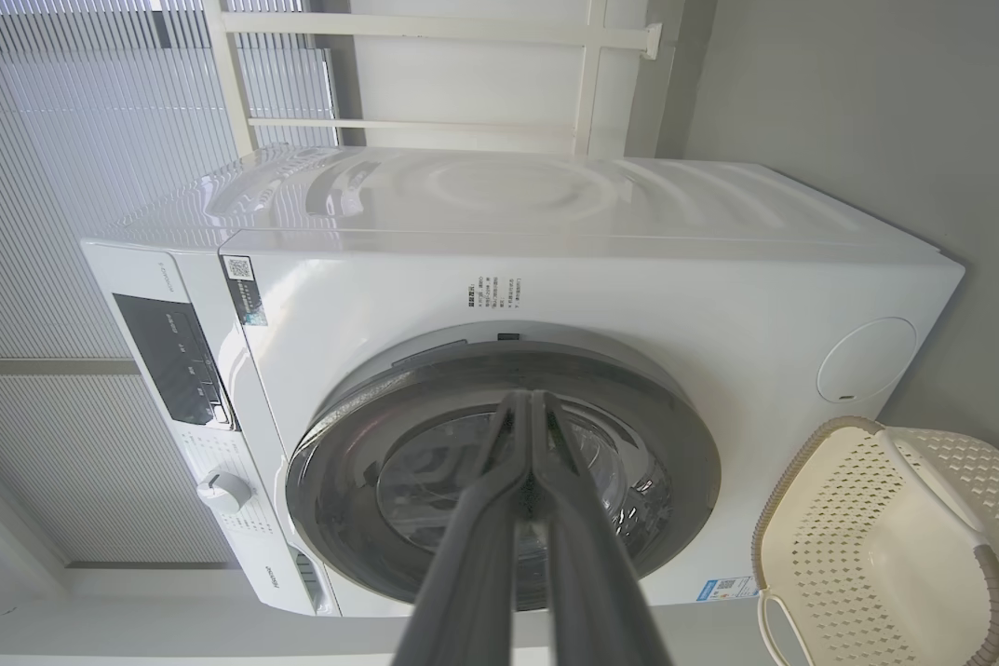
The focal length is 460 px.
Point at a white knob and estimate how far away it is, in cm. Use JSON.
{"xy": [222, 490], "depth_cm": 52.1}
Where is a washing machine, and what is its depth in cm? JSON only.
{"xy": [355, 287], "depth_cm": 40.0}
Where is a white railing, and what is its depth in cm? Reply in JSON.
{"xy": [590, 35], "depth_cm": 107.2}
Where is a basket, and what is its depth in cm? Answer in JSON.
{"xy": [930, 564], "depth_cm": 47.7}
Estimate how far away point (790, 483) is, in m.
0.524
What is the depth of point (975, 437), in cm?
43.3
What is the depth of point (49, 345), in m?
1.512
